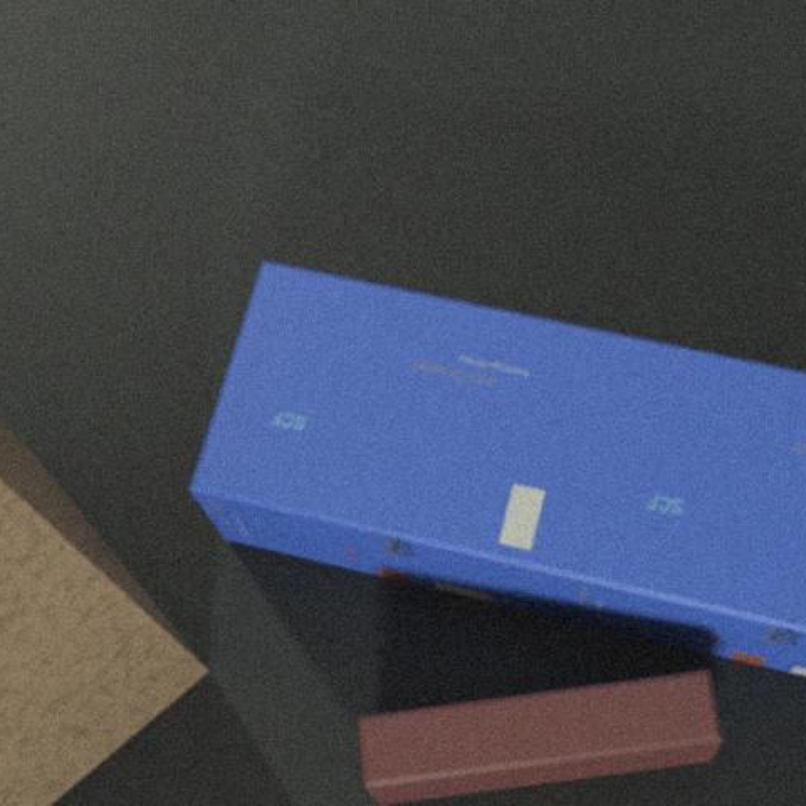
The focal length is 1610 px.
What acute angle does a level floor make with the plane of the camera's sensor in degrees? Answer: 21°.
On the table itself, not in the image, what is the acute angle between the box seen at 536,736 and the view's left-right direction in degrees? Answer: 6°.
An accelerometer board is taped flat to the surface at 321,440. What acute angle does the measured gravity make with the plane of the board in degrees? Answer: 90°.
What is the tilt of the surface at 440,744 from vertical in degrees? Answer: 90°.
